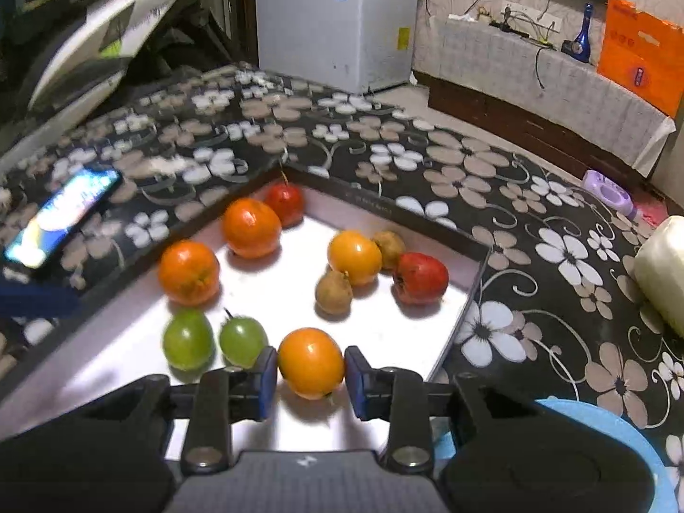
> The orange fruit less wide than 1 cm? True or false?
false
